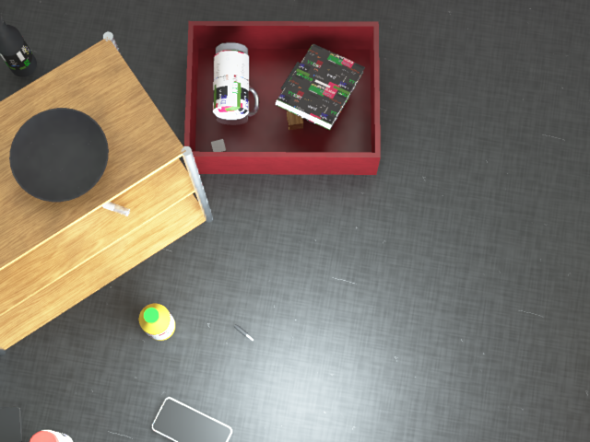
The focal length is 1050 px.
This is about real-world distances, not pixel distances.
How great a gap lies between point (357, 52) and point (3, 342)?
976 mm

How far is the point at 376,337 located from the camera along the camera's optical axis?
7.085ft

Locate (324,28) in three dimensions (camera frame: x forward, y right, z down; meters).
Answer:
(2.214, 0.061, -0.408)

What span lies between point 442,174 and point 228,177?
46.0 cm

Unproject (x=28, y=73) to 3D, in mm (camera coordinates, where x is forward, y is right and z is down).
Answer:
(2298, -585, -324)

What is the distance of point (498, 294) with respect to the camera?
2.181 meters

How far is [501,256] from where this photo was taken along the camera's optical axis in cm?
220.1

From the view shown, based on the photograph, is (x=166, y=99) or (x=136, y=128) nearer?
(x=136, y=128)

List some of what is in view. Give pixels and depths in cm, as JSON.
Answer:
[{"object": "bowl", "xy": [59, 155], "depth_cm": 178.1}, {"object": "bottle", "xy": [157, 321], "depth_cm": 204.5}]

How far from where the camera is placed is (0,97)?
2297 mm

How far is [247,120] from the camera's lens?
2230 mm

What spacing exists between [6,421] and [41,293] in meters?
0.267

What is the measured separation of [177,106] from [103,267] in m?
0.388

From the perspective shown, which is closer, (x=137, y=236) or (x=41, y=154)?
(x=41, y=154)

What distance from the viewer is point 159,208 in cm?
199.2

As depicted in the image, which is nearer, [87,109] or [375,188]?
[87,109]

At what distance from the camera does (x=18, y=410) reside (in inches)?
83.39

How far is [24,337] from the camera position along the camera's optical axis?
2.163 m
